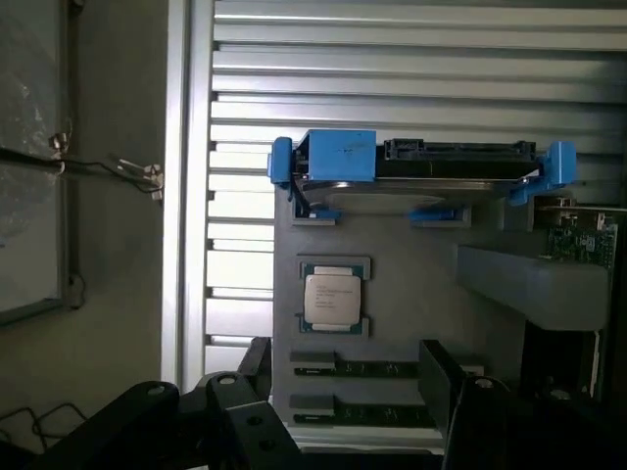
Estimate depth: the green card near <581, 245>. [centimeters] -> 24.3 cm
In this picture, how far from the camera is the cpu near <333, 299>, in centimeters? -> 29.2 cm
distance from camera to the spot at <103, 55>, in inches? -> 43.8 in
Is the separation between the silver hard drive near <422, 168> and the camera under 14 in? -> yes
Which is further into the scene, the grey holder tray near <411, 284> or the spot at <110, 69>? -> the spot at <110, 69>
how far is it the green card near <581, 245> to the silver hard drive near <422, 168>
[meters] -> 0.159 m
